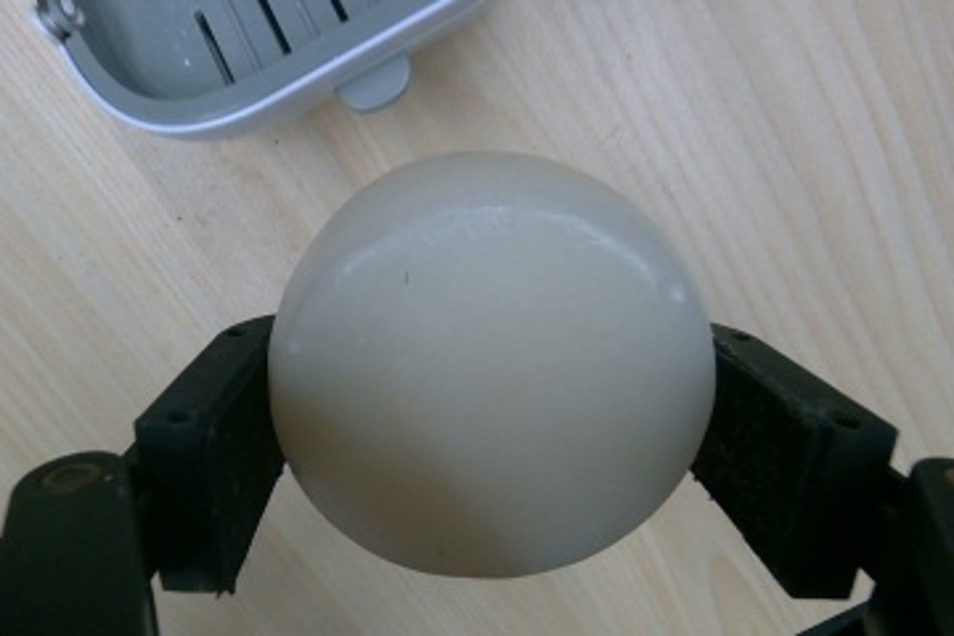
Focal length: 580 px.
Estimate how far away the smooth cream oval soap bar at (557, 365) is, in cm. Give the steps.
Physical size ≈ 6.0 cm
Endpoints: (271, 365), (714, 365)
Apparent size = 714 - 271 = 443 px
Distance from the camera = focal length * physical size / apparent size = 580 * 6.0 / 443 = 7.9 cm
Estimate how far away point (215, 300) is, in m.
0.205
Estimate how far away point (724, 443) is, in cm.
8.4
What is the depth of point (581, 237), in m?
0.069
